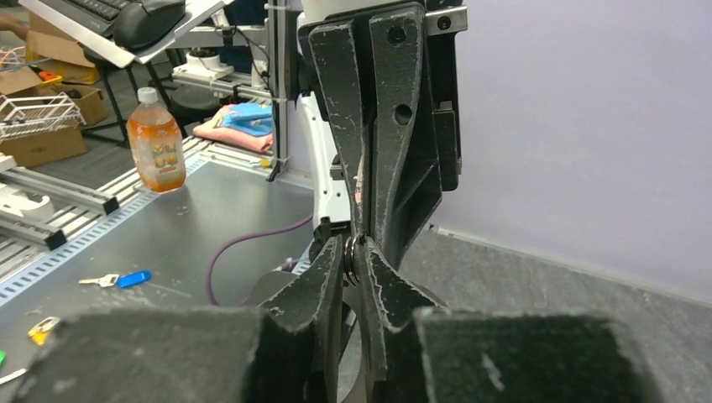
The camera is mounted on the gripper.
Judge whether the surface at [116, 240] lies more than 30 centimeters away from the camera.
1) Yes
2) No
1

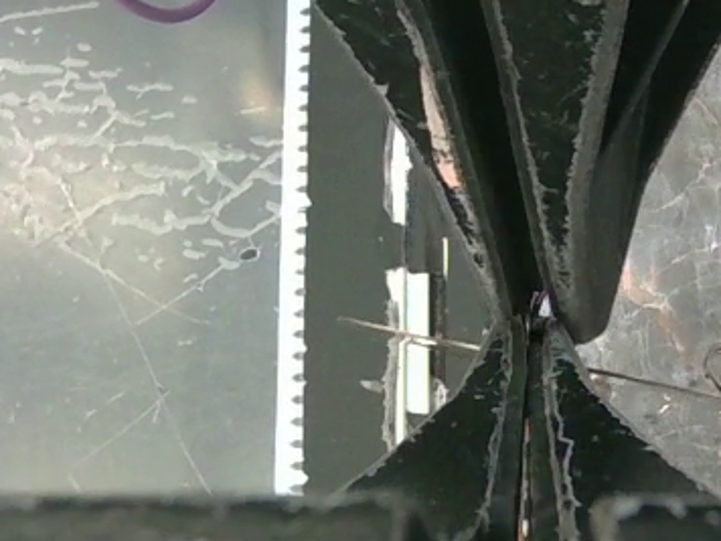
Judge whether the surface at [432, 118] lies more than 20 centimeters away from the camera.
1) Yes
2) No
2

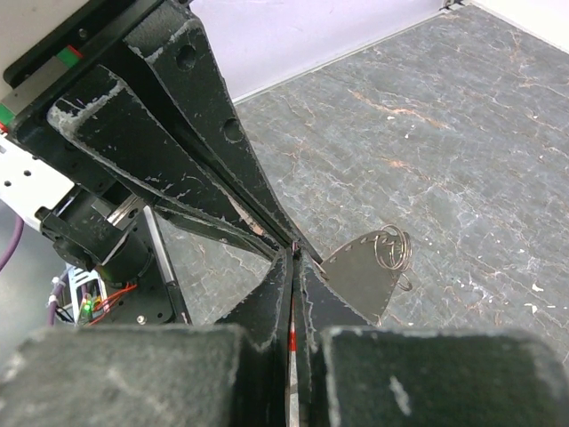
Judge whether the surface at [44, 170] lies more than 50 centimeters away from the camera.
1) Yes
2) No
2

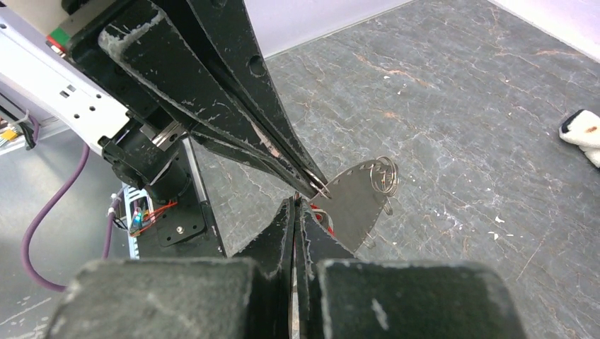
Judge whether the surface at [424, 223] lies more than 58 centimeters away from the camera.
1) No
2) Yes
1

